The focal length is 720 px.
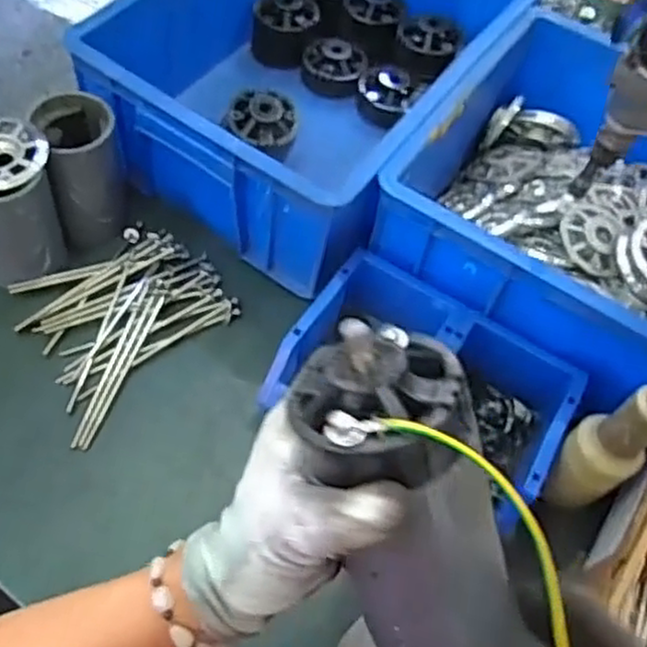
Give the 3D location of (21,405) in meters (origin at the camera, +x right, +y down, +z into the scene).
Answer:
(-0.249, 0.067, 0.574)

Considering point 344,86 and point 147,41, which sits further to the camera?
point 344,86

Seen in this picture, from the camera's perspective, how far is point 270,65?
835 mm

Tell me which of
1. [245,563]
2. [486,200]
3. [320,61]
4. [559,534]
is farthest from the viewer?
[320,61]

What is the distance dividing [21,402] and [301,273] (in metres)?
0.266

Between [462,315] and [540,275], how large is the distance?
0.082 meters

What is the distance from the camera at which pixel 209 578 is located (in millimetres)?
322

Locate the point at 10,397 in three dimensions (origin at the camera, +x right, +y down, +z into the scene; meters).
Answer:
(-0.260, 0.061, 0.578)

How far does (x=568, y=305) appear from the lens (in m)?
0.554

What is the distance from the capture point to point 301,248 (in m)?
0.625

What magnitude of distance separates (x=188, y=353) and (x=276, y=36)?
409 mm

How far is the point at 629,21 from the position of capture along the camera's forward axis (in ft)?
1.264

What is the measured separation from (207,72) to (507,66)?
31.8cm

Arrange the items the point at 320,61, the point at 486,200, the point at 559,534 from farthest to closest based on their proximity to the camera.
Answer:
the point at 320,61, the point at 486,200, the point at 559,534

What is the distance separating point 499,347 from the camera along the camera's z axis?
637 mm

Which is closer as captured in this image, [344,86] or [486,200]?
[486,200]

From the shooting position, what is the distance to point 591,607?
14.09 inches

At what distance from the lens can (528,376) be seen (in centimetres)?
63.4

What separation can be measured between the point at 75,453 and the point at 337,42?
0.511 meters

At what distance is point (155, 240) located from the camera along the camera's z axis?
26.06 inches

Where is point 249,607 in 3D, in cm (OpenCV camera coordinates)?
(-3.4, 12.8, 32.5)

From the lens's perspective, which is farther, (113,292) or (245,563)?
(113,292)

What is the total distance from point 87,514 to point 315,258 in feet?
0.910
